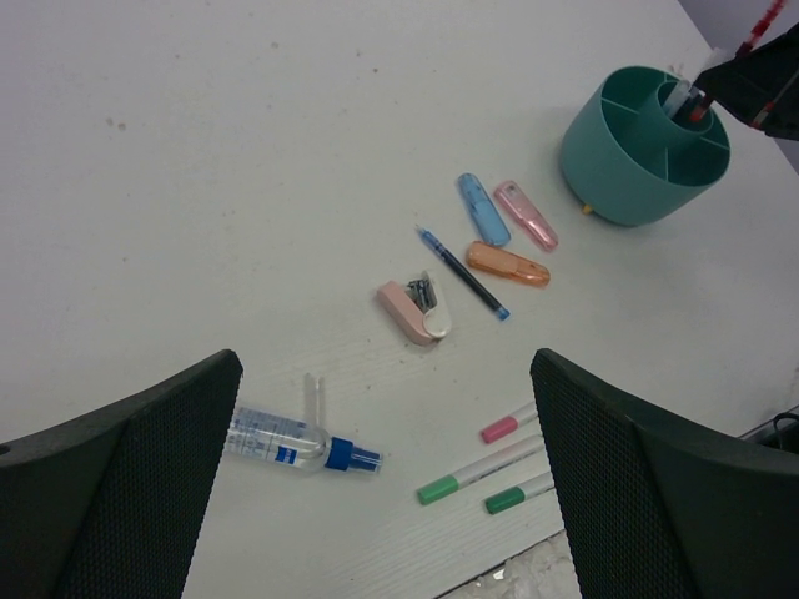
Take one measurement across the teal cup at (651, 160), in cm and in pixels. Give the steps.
Actual size ≈ 13.4 cm
Endpoints: (591, 100), (690, 199)
Apparent size = √((690 − 591)² + (199 − 100)²) = 140 px
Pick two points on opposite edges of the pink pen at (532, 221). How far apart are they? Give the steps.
Actual size ≈ 8.5 cm
Endpoints: (499, 185), (556, 246)
Apparent size = √((556 − 499)² + (246 − 185)²) = 83 px
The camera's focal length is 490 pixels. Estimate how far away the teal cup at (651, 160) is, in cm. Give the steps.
Distance = focal length × actual size / apparent size = 490 × 13.4 / 140 = 46.9 cm
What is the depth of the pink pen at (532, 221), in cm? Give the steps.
Distance = focal length × actual size / apparent size = 490 × 8.5 / 83 = 50.2 cm
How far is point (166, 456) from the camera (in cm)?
10.5
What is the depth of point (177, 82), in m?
0.46
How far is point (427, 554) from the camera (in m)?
0.36
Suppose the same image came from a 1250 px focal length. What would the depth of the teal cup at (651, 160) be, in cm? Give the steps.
Distance = focal length × actual size / apparent size = 1250 × 13.4 / 140 = 119.6 cm
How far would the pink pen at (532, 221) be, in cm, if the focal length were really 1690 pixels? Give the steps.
Distance = focal length × actual size / apparent size = 1690 × 8.5 / 83 = 173.1 cm
